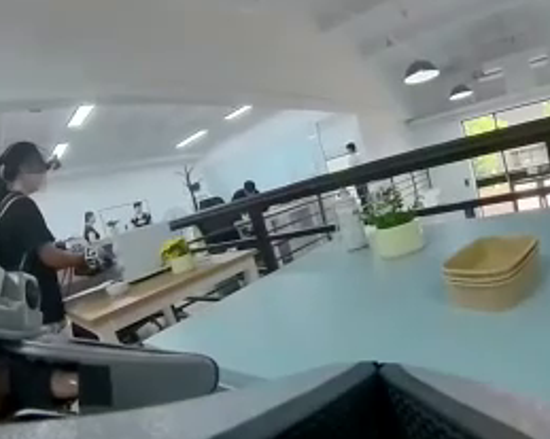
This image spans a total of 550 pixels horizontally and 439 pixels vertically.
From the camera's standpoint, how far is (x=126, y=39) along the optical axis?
2.887 m

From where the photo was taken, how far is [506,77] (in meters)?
4.576

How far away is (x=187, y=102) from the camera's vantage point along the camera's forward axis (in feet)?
11.264

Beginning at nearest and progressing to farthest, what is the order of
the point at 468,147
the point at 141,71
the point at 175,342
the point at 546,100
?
the point at 175,342
the point at 468,147
the point at 141,71
the point at 546,100

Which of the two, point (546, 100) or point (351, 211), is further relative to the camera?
point (546, 100)

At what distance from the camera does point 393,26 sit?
4355mm

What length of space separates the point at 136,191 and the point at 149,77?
121.46 inches

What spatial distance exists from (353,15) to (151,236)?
427.7 centimetres

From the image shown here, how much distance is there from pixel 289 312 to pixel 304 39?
188.14 inches

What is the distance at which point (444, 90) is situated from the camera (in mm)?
5477

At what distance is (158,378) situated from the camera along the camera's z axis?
6.46 inches

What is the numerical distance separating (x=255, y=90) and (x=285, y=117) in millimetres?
2513

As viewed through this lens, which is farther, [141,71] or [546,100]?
[546,100]

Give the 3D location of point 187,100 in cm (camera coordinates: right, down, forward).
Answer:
(-95.6, -122.4, 338.3)

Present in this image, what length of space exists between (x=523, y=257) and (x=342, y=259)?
57.0cm

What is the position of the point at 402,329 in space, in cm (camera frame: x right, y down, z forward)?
(17.5, 16.3, 42.4)

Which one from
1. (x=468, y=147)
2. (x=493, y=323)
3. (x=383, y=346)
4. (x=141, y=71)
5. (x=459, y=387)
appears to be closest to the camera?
(x=459, y=387)

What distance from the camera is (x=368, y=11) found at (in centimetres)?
401.6

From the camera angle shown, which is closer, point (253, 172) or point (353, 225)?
point (353, 225)

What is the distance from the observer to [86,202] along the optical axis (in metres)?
5.337

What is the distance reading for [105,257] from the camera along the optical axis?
181.9cm

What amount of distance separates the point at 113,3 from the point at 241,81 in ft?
5.306

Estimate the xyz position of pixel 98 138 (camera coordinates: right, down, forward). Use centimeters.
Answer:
(-288.9, -123.3, 514.5)
